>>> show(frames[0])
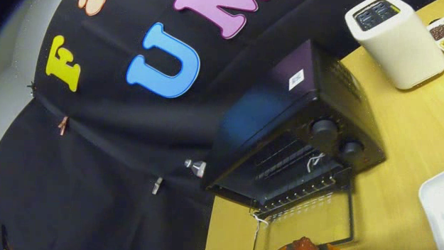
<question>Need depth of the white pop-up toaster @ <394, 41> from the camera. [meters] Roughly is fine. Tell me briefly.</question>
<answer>Roughly 0.27 m.</answer>
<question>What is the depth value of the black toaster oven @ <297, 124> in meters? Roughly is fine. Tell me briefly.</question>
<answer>About 0.29 m from the camera.</answer>
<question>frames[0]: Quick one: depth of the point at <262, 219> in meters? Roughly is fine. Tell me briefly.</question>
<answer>The depth is 0.49 m.</answer>
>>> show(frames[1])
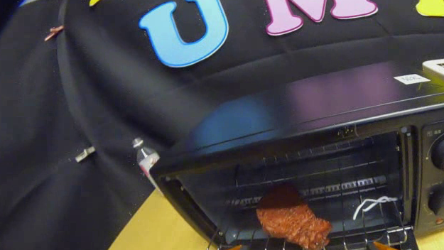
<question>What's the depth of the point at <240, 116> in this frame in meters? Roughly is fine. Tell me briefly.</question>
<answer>It's 0.28 m away.</answer>
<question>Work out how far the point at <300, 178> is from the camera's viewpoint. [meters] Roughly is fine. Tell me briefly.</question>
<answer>Roughly 0.31 m from the viewpoint.</answer>
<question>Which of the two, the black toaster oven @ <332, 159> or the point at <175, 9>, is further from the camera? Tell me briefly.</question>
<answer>The point at <175, 9> is deeper.</answer>
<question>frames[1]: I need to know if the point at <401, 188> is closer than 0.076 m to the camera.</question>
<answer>no</answer>
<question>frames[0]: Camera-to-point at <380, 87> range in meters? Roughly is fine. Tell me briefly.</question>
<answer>I'd say 0.41 m.</answer>
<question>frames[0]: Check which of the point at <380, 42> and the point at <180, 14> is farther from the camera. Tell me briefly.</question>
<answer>The point at <180, 14> is the more distant one.</answer>
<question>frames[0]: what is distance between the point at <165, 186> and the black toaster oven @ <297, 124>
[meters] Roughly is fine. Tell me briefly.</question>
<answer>Just about 1.04 m.</answer>
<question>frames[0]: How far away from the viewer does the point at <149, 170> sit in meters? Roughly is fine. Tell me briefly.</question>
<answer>Close to 1.19 m.</answer>
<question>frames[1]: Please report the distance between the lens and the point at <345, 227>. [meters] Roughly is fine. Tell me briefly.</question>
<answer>Estimated at 0.20 m.</answer>
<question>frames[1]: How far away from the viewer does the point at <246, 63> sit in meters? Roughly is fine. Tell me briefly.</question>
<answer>Around 0.73 m.</answer>
